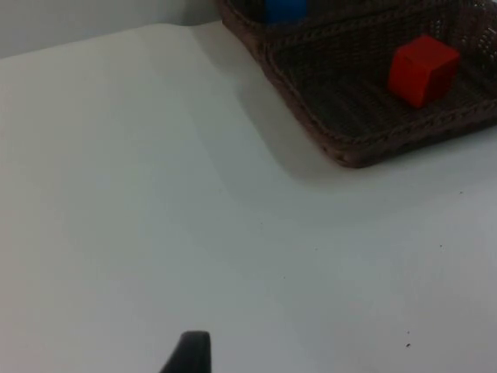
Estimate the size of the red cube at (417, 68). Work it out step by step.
Actual size ≈ 7.0 cm
Edge pixels: (393, 57), (450, 85)
Size in the image = √((450 − 393)² + (85 − 57)²) = 64 px
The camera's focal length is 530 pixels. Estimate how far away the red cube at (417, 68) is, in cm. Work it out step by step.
Depth = focal length × actual size / size in the image = 530 × 7.0 / 64 = 58.0 cm
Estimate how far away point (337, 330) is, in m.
0.43
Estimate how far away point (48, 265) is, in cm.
48.9
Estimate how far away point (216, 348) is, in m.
0.43
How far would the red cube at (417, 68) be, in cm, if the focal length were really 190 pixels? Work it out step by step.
Depth = focal length × actual size / size in the image = 190 × 7.0 / 64 = 20.8 cm
